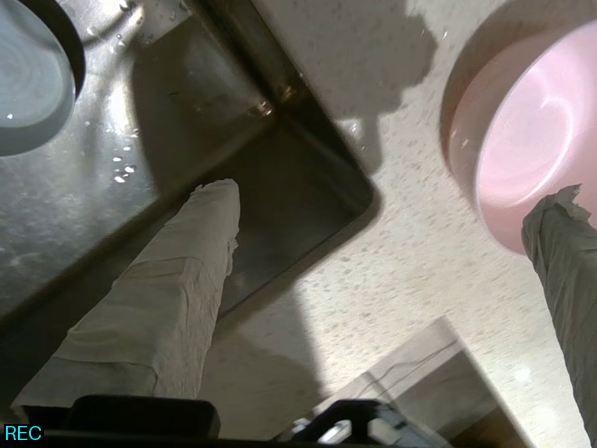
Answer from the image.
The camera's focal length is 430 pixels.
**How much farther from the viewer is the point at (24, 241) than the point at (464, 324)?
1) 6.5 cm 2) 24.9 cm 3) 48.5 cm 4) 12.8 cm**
4

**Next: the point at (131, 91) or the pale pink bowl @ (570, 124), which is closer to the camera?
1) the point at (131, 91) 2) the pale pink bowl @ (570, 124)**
2

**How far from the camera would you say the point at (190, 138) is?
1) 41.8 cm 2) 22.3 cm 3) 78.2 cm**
1

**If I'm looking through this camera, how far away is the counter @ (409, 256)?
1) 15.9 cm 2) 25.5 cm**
2

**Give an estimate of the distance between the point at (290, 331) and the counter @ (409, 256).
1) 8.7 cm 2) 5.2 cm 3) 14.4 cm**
1

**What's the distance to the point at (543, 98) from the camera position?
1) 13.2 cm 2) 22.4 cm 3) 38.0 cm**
2

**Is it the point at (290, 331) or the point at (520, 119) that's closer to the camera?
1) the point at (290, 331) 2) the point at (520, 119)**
2

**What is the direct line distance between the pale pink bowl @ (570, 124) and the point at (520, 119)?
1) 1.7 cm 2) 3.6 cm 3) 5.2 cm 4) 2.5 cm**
2

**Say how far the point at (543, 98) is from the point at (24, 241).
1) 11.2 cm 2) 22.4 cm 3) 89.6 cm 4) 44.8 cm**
4

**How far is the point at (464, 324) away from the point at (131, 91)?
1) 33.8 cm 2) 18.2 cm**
1

